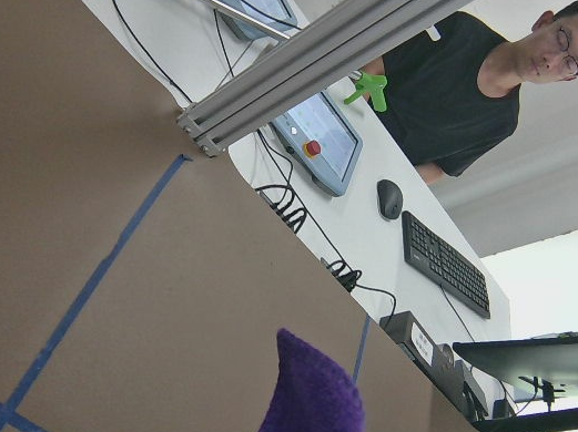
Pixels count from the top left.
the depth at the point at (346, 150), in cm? 113.2 cm
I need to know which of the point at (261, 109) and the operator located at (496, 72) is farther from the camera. the operator located at (496, 72)
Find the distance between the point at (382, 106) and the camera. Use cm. 127.9 cm
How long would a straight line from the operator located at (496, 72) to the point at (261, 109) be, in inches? 43.0 in
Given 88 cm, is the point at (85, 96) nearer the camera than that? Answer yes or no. yes
